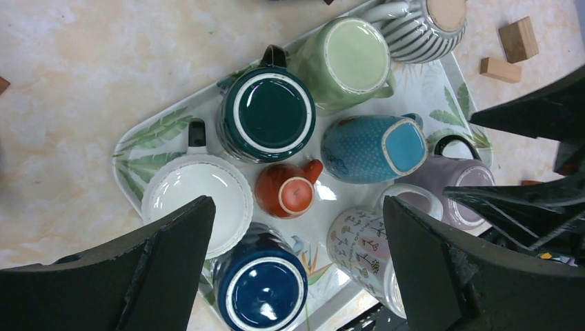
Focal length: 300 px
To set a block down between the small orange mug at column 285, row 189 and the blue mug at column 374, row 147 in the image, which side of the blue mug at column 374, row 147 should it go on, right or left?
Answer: left
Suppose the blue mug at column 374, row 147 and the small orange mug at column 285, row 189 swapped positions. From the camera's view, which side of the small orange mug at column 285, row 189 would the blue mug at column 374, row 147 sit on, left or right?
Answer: left
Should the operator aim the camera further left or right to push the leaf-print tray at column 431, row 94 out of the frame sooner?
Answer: left
